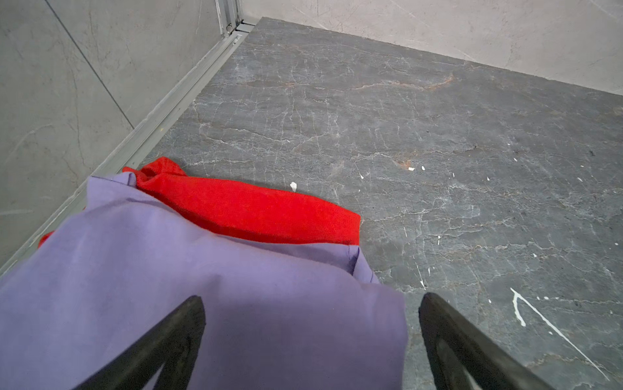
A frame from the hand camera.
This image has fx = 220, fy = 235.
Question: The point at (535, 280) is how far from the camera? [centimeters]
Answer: about 18.6 centimeters

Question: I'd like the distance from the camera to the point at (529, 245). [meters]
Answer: about 0.204 meters

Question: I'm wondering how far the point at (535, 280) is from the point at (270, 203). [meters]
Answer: about 0.229 meters

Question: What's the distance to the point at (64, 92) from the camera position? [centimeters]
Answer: about 21.1 centimeters

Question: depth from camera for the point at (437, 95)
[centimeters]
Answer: about 32.0 centimeters

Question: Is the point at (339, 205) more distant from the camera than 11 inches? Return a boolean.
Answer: false

